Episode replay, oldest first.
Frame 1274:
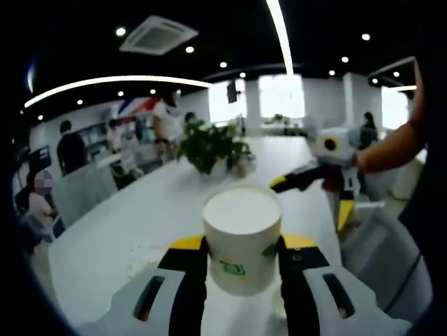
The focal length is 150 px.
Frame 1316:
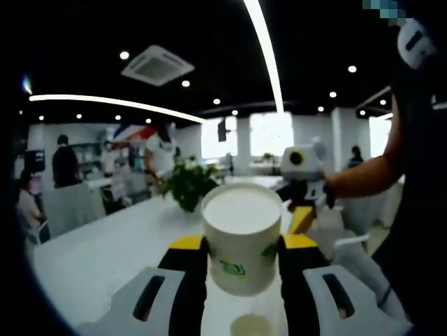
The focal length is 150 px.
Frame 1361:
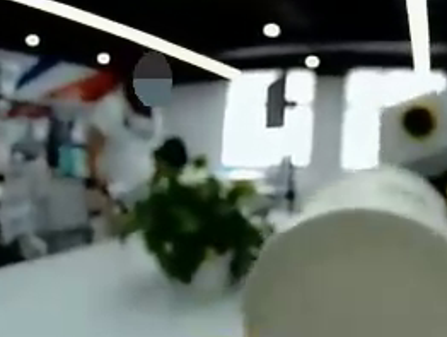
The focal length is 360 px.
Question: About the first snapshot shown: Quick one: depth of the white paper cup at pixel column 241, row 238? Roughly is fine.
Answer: 3 in.

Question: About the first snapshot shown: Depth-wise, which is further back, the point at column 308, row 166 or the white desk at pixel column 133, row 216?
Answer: The white desk at pixel column 133, row 216.

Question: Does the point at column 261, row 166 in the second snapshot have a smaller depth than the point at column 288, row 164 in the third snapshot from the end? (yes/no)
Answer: No.

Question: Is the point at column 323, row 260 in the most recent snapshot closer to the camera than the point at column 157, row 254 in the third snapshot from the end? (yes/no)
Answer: Yes.

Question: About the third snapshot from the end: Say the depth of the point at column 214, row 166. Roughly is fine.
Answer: 31 in.

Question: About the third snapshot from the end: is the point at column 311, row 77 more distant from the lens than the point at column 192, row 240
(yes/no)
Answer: Yes.

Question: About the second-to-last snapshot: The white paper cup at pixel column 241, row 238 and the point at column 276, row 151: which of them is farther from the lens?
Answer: The point at column 276, row 151.

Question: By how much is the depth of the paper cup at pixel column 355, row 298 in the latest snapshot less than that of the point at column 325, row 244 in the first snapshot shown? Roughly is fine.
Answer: 10 in.

